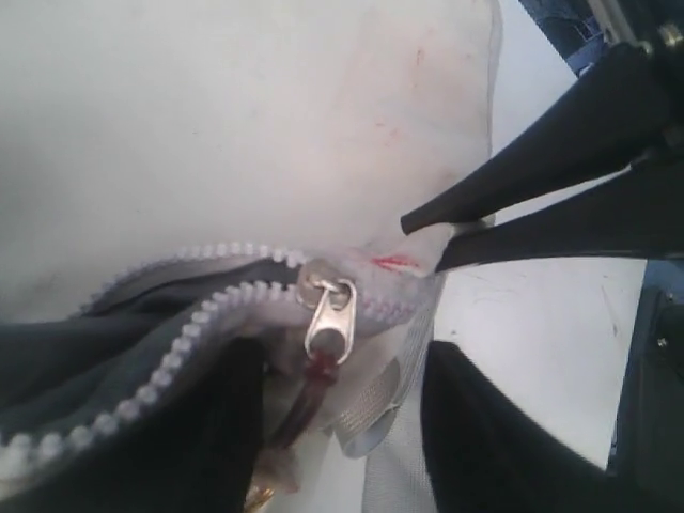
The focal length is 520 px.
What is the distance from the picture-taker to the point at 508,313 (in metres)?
0.409

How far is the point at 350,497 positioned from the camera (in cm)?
27.4

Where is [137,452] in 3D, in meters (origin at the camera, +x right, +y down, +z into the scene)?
(-0.027, 0.029, 0.071)

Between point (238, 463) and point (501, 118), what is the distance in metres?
0.501

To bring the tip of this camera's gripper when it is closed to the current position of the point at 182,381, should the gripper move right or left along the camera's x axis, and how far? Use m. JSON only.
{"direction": "left", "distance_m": 0.029}

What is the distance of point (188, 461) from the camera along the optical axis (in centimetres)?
7.0

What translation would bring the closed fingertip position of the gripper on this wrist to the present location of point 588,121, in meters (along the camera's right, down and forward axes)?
(0.066, -0.062, 0.025)

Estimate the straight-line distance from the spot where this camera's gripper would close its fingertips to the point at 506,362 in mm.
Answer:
297

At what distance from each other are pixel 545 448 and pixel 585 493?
0.011 m

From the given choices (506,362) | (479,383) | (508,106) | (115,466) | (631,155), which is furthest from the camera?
(508,106)

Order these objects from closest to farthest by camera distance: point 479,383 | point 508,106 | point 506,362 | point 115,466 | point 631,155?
point 115,466 < point 479,383 < point 631,155 < point 506,362 < point 508,106

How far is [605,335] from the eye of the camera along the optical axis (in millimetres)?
476

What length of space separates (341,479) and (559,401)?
0.205 meters

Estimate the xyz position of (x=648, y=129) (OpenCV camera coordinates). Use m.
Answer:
(0.079, -0.026, 0.136)

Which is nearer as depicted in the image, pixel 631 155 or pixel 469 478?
pixel 469 478

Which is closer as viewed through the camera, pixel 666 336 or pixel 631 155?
pixel 631 155

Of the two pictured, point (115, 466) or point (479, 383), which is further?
point (479, 383)

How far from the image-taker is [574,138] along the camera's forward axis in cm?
14.6

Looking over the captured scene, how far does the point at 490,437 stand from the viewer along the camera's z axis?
8.0 centimetres

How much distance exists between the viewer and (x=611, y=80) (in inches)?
5.66

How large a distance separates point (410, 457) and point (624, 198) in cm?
21.6

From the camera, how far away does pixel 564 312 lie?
1.489ft

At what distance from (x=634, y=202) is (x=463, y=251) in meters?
0.049

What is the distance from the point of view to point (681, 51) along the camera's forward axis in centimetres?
13.8

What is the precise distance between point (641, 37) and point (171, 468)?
0.501 ft

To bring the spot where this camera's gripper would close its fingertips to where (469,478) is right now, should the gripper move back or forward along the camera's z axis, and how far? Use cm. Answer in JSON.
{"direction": "back", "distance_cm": 3.0}

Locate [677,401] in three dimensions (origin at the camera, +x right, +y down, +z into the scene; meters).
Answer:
(0.307, 0.154, 0.485)
